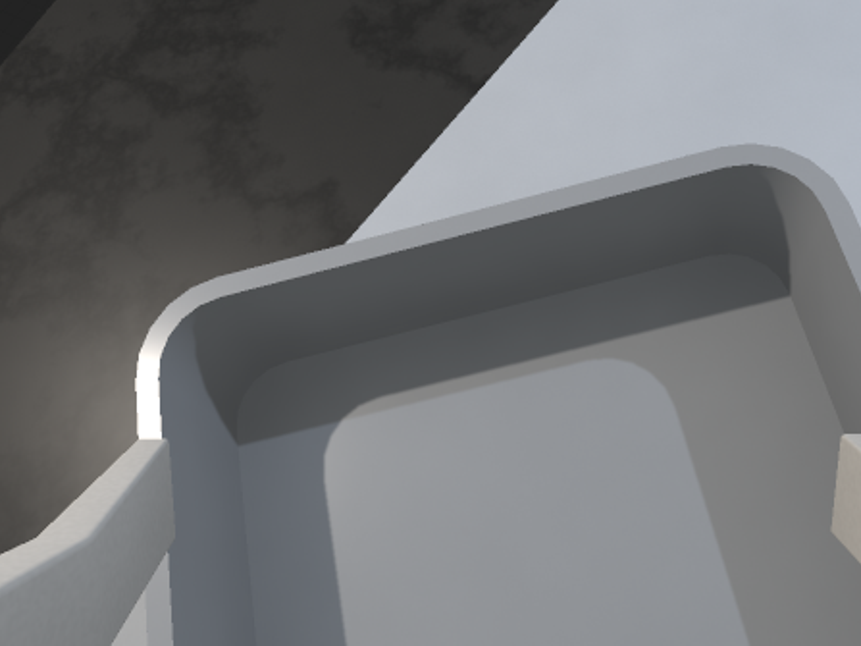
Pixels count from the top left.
**Question:** To aim at the point at (761, 230), where should the TCP go, across and up or down? Measure in centimetres.
**Answer:** Right: 7.5 centimeters, up: 2.0 centimeters.

**Question:** Is the bin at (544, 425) located on the left relative to the gripper in this image?
**Answer:** Nope.

**Question:** How deep is the point at (761, 230) relative to the fingertips, in the gripper's pointing direction? Measure in centimetres.
**Answer:** 11.2 centimeters.

**Question:** On which side, left or right, of the fingers is the point at (226, 587)?
**Answer:** Left.

